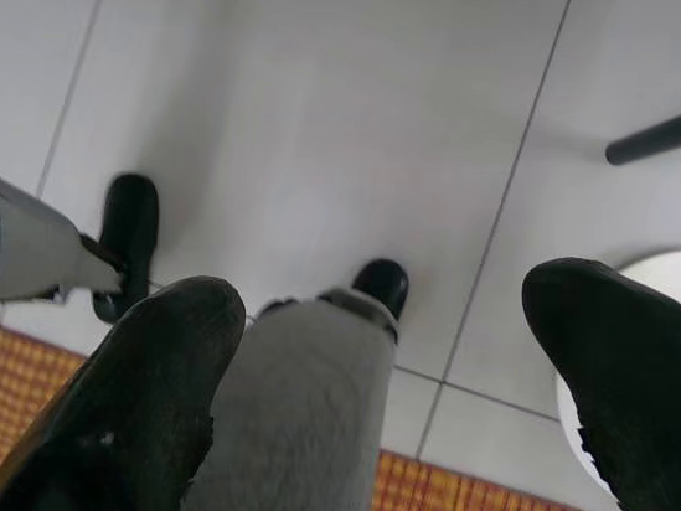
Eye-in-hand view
> Is it the case that the surface at column 5, row 199 lies farther from the camera than the orange checked mat @ column 479, row 497?
No.
> How much depth separates the surface at column 617, row 392 from the surface at column 282, row 269? Tell me briefly.
The surface at column 282, row 269 is 537 mm farther back.
> Find the depth of the surface at column 94, row 70. Tell me briefly.
Maybe 626 mm.
> Give me the depth of the surface at column 362, row 109. Tell me briefly.
I'd say 601 mm.
> The surface at column 433, row 145 is how far from the camera? Tell me briefly.
The depth is 593 mm.
> Not the pixel distance, the real one: how far is the orange checked mat @ column 479, row 497 from the surface at column 282, row 269? Tell me briefly.
362 mm
